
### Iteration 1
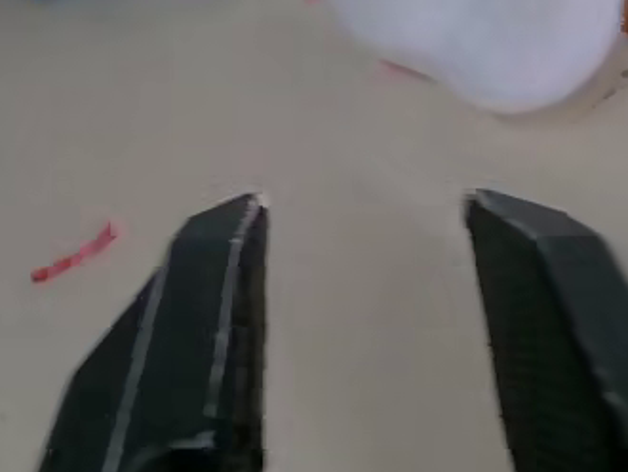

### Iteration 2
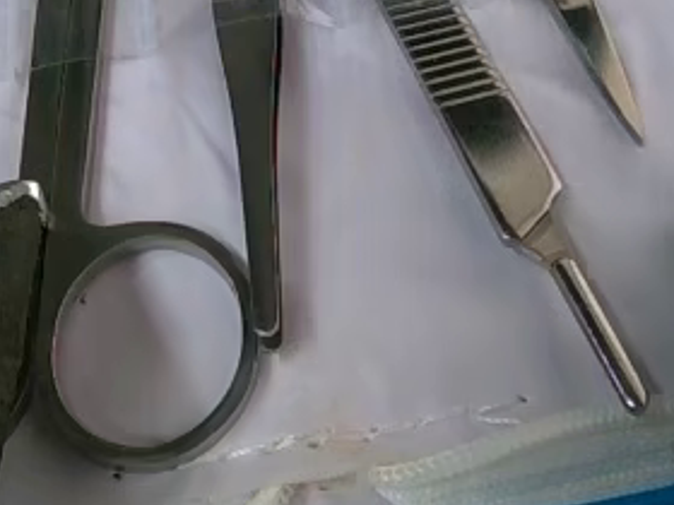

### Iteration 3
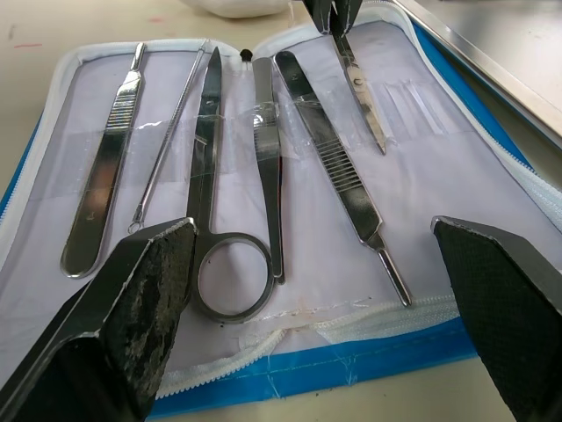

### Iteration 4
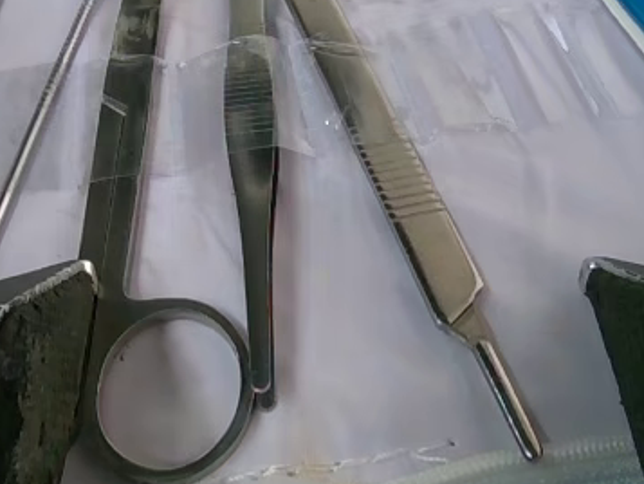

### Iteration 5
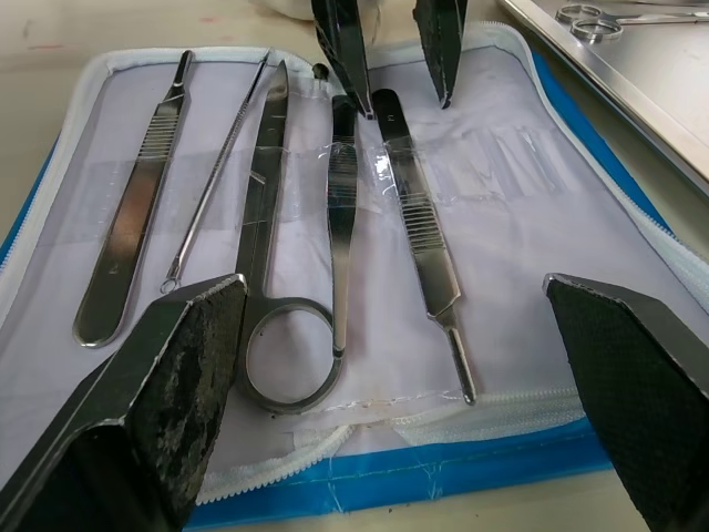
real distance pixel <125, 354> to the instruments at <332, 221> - 0.070 m
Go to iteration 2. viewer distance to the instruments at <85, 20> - 0.124 m
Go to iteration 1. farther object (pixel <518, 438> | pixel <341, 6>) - pixel <341, 6>
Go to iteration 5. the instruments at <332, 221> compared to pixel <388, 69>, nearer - the instruments at <332, 221>
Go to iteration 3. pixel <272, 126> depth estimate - 0.138 m
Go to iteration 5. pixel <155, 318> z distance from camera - 0.069 m
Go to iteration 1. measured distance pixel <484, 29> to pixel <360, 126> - 0.036 m
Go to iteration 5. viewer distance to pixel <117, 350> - 0.064 m
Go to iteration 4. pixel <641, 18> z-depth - 0.148 m
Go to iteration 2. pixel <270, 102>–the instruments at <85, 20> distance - 0.030 m
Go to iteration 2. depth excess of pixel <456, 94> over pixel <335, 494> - 0.023 m
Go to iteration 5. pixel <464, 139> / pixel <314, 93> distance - 0.063 m
